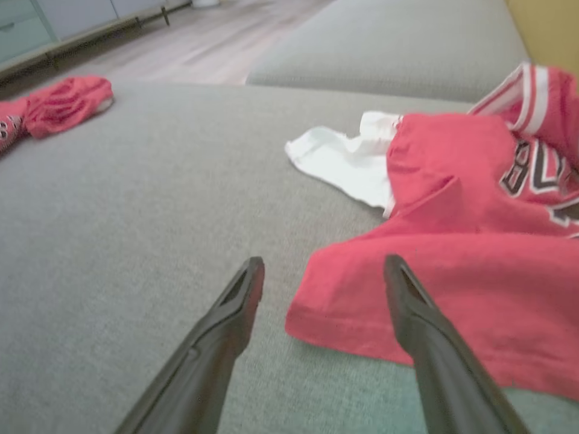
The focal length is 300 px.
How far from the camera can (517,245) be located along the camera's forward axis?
0.421ft

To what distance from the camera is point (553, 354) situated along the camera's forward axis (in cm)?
12.2

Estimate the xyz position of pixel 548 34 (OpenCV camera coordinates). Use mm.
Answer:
(506, -361, 541)

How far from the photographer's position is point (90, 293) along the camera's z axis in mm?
207

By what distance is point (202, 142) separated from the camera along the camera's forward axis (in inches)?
12.52

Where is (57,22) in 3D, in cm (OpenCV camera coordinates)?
(-138.1, -116.4, 192.0)

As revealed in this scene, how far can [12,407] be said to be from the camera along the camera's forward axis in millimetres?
169

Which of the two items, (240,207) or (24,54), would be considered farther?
(24,54)

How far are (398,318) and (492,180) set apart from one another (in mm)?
134

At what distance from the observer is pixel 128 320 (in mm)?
187

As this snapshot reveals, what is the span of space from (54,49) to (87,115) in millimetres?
2160

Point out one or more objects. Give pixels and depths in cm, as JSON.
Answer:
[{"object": "jersey", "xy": [505, 289], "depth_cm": 12.8}]

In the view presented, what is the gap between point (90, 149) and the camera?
34.7 cm

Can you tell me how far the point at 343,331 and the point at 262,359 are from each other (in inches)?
1.86

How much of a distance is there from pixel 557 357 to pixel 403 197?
113mm

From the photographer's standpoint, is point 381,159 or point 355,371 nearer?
point 355,371

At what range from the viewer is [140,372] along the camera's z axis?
164mm
